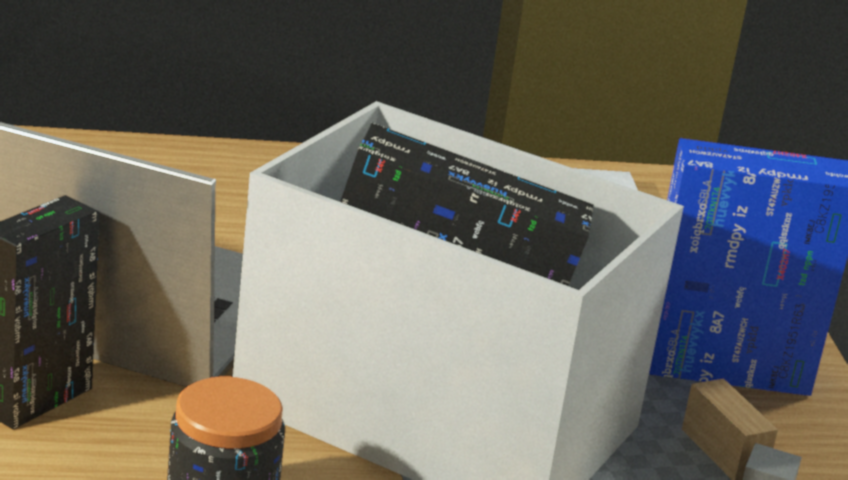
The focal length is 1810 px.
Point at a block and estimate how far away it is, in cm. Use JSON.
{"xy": [725, 425], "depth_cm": 155.4}
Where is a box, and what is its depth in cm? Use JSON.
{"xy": [468, 204], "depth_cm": 146.8}
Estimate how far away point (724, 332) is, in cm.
166.7
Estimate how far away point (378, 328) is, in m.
1.459
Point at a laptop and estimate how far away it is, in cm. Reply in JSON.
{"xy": [139, 253], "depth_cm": 151.8}
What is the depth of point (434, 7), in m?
4.243
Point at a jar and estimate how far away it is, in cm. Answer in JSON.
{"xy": [226, 432], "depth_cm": 135.2}
